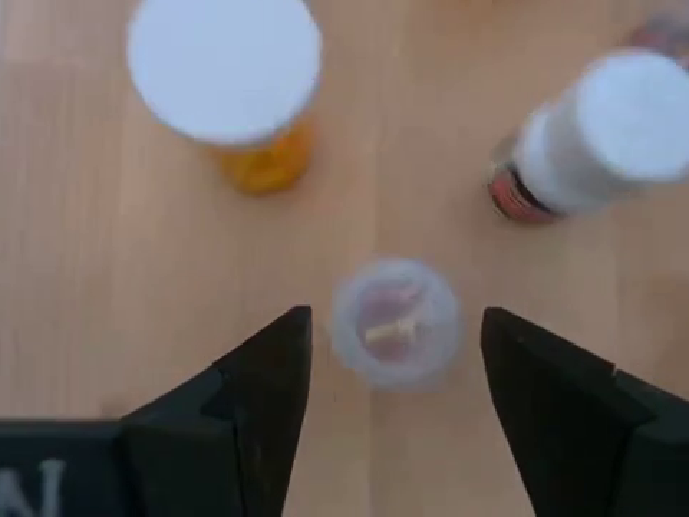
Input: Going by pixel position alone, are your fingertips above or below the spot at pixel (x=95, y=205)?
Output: below
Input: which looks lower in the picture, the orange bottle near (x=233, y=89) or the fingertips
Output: the fingertips
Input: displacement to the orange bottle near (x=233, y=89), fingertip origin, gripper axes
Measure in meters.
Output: 0.037m to the left, then 0.055m up, then 0.016m forward
